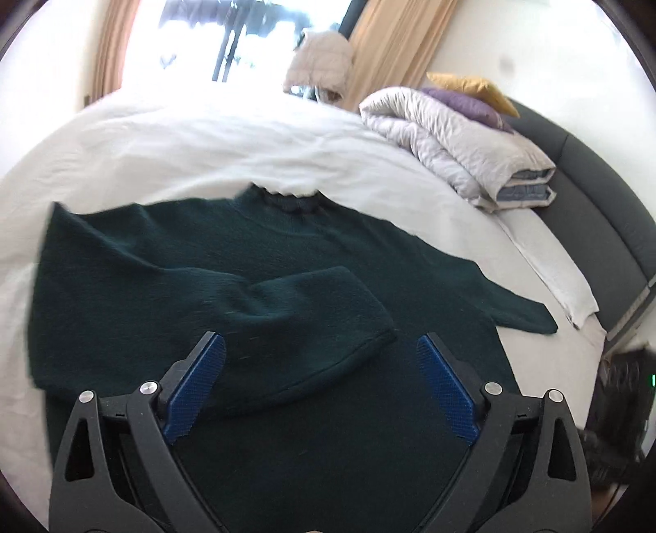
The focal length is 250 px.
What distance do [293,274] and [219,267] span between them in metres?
0.072

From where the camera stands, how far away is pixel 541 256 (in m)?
0.720

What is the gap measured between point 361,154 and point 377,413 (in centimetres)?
69.7

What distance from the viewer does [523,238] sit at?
775mm

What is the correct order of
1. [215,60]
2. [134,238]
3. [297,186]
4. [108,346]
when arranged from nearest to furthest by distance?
[108,346] → [134,238] → [297,186] → [215,60]

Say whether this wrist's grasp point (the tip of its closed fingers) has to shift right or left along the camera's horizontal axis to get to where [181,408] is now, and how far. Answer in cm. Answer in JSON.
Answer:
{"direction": "left", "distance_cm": 4.6}

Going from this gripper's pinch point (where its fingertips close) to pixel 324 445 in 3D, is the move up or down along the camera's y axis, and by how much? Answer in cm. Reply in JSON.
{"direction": "down", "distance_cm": 9.1}

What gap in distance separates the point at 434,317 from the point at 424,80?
258.3cm

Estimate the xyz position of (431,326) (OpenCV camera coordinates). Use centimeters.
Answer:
(12.9, 6.9, 27.4)

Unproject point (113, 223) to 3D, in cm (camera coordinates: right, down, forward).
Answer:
(-22.1, -4.7, 20.1)

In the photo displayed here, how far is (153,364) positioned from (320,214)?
27.8cm

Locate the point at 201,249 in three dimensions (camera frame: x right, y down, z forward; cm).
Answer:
(-11.9, -1.8, 23.1)

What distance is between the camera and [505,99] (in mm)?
817

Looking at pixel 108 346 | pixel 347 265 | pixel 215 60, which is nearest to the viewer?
pixel 108 346

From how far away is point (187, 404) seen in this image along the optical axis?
70 millimetres

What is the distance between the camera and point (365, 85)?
1.792 metres

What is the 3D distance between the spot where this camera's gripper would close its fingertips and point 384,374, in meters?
0.111

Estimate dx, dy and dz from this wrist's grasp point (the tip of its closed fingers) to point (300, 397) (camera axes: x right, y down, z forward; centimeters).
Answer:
(-1.5, 5.7, 3.3)

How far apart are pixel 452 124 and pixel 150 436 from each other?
43.37 inches

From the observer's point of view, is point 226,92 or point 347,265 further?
point 226,92

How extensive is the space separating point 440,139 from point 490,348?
0.884 meters

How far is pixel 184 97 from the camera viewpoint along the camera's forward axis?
0.693 meters

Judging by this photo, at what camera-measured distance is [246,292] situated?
214 mm

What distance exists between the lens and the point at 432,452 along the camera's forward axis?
16.4 cm

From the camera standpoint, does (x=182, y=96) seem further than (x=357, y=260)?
Yes

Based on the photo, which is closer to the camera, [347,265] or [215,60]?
[347,265]

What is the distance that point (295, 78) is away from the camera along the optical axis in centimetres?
156.5
